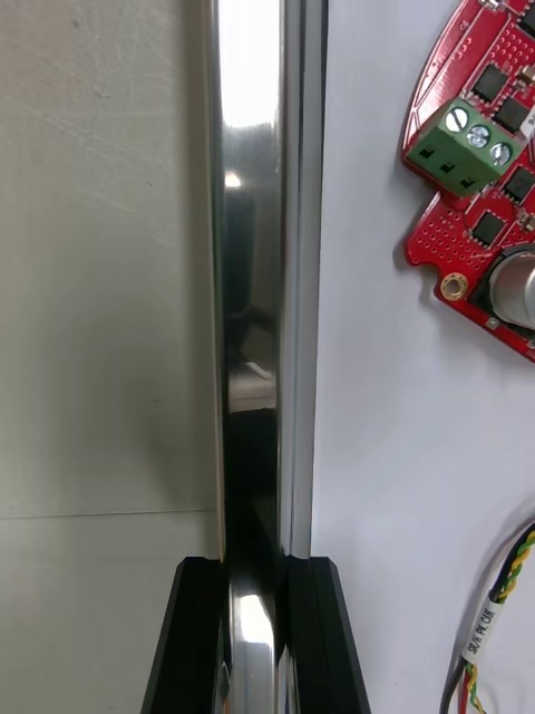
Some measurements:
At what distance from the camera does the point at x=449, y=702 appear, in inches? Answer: 5.9 inches.
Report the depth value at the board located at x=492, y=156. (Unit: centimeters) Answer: 8.6 centimeters.
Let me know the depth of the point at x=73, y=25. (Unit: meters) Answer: 0.083 meters.
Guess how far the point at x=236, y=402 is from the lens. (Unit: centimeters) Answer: 7.6 centimeters.
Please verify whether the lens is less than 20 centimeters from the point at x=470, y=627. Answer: Yes.
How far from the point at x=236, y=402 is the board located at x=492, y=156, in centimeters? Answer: 6.9 centimeters.
